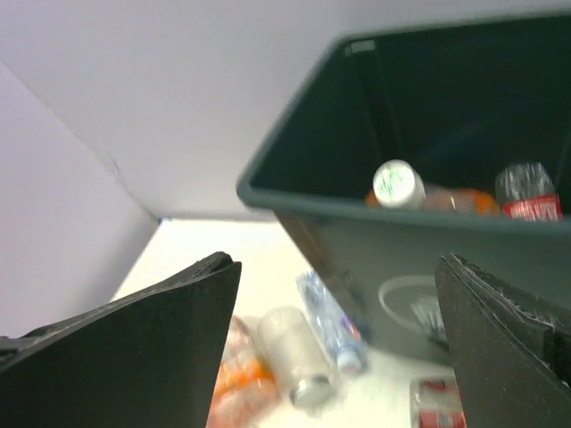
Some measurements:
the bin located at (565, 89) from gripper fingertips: 38.3 centimetres.
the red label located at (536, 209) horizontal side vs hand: Right.
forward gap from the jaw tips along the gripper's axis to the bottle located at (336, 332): 13.9 centimetres.
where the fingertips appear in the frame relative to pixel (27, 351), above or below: Above.
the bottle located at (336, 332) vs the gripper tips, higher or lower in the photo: Lower.
